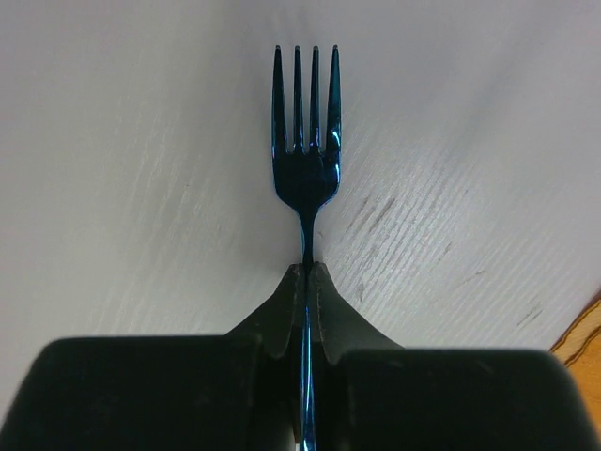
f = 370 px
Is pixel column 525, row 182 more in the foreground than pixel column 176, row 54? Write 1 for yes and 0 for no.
0

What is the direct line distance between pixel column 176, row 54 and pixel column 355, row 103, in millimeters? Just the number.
59

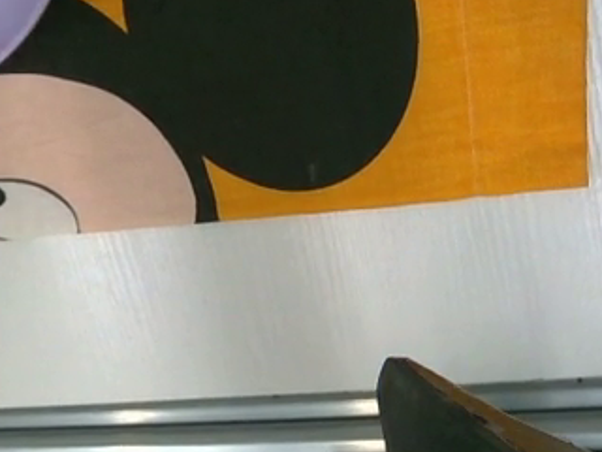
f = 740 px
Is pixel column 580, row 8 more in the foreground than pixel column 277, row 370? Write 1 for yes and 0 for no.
1

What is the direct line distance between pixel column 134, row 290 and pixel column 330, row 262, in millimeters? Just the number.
113

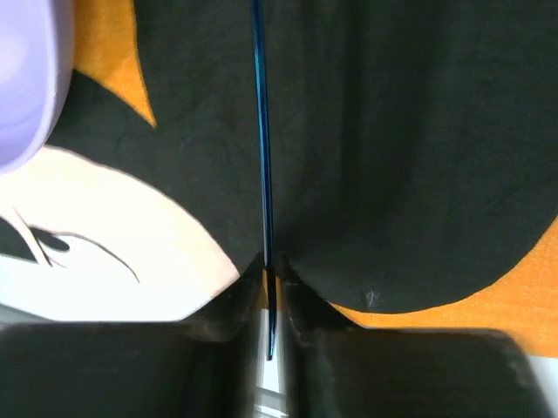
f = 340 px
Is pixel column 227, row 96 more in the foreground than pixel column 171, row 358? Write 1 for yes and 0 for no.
0

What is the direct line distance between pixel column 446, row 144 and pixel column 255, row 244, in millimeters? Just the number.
87

